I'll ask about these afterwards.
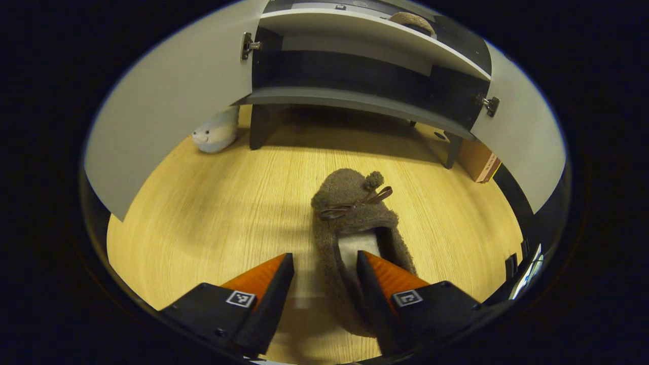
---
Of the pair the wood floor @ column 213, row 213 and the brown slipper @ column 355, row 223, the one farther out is the wood floor.
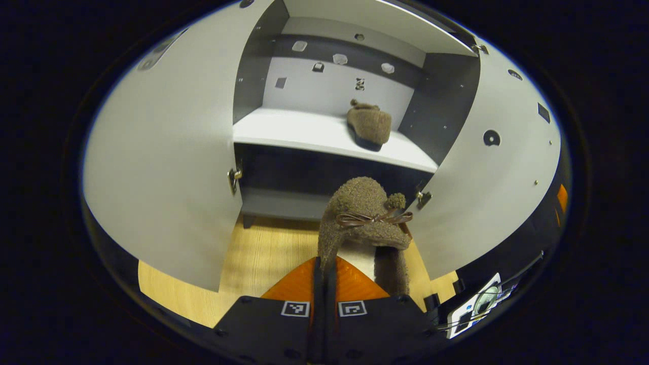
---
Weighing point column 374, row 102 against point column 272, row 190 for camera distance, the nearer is point column 272, row 190.
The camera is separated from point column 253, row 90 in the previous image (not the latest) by 23.2 cm.
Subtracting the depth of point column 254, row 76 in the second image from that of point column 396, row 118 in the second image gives 20.0 cm.
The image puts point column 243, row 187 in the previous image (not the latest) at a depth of 23.2 cm.
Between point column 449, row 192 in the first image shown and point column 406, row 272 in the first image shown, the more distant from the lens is point column 449, row 192 in the first image shown.
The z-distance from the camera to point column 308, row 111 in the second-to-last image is 44.4 cm.
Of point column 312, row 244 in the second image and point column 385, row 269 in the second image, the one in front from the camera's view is point column 385, row 269 in the second image.
